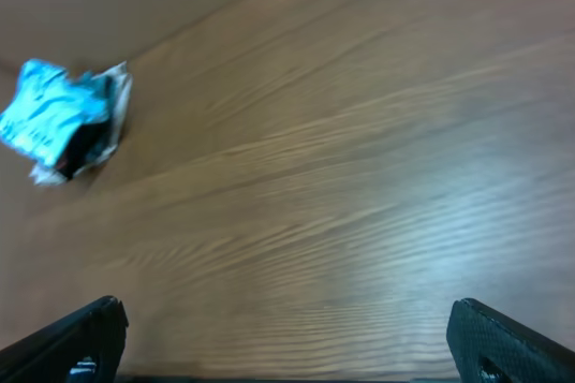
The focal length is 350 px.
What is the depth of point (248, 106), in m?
0.64
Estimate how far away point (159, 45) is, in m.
0.87
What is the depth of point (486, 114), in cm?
42.7
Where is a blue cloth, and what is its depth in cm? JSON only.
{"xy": [57, 104], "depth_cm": 72.2}
